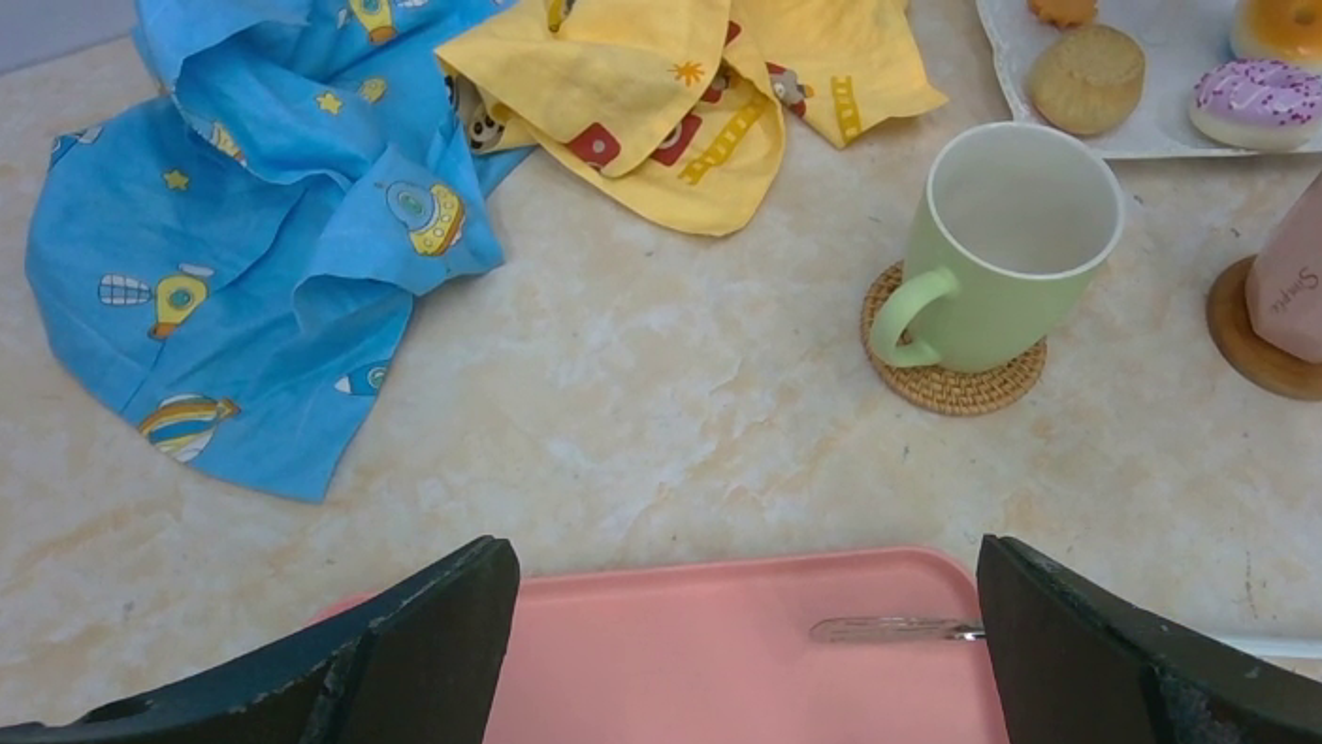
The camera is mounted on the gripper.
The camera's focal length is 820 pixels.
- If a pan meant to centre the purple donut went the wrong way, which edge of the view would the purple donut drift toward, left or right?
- Right
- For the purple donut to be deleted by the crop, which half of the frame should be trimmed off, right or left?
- Right
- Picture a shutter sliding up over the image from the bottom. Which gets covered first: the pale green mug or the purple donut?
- The pale green mug
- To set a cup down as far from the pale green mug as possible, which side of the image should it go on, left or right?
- Left
